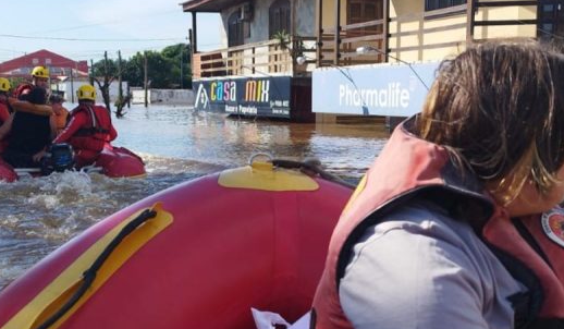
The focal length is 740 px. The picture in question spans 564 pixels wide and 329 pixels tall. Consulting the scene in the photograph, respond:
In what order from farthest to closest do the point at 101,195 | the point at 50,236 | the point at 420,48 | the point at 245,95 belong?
the point at 245,95, the point at 420,48, the point at 101,195, the point at 50,236

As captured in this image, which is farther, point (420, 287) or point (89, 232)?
point (89, 232)

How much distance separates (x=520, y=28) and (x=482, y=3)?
3.07 ft

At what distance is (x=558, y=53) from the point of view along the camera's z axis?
53.0 inches

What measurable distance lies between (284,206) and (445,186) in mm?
901

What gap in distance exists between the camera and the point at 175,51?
223 feet

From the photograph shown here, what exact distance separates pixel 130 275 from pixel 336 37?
14526 mm

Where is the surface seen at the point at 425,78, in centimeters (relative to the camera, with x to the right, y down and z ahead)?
(239, -143, 1256)

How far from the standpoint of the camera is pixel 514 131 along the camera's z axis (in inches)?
49.3

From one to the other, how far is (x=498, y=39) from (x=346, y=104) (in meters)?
14.1

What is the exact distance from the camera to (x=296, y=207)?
208cm

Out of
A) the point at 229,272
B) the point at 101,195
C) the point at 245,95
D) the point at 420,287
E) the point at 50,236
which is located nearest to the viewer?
the point at 420,287

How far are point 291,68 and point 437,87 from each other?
1791 cm

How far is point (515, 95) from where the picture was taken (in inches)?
49.6

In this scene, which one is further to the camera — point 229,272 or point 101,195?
point 101,195

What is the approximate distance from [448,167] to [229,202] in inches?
35.1

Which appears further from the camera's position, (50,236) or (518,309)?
(50,236)

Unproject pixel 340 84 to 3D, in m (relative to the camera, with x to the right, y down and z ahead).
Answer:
(1.21, -1.68, 15.61)

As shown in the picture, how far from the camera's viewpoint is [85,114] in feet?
27.5

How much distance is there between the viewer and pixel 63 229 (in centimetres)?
607

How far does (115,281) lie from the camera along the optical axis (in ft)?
5.85

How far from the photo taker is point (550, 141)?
1280 mm

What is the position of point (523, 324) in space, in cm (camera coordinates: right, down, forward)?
(41, 27, 130)
